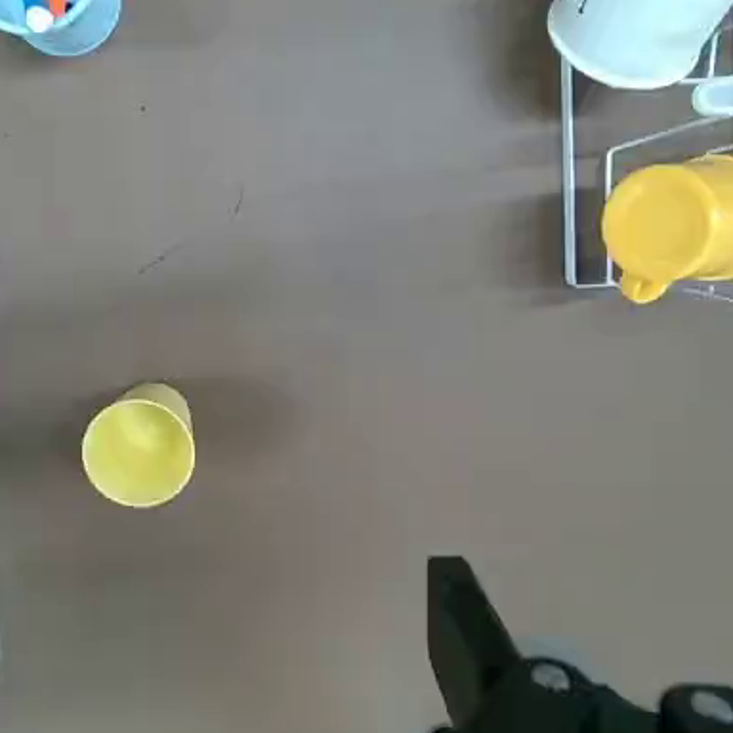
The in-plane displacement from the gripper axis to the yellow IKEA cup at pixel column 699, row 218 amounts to 244 millimetres right and 72 millimetres up.
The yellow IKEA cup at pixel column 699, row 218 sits 356 millimetres from the gripper's fingertips.
